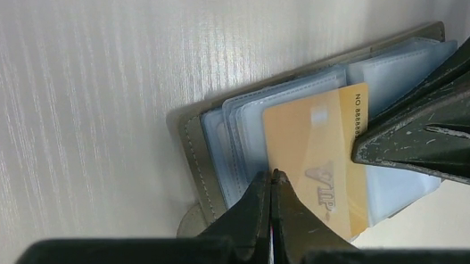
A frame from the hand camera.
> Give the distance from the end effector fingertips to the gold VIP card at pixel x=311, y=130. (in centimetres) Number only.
2.9
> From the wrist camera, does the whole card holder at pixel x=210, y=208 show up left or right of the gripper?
left
